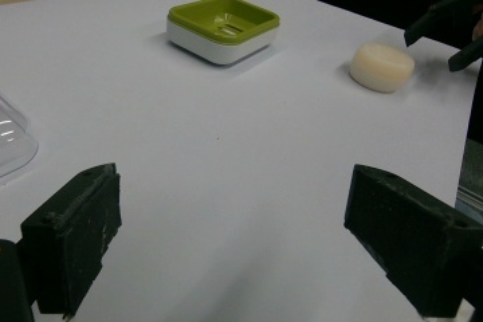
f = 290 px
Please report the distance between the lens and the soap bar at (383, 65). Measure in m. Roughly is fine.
Maybe 0.32 meters.
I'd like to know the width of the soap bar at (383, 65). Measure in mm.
Looks like 62 millimeters.
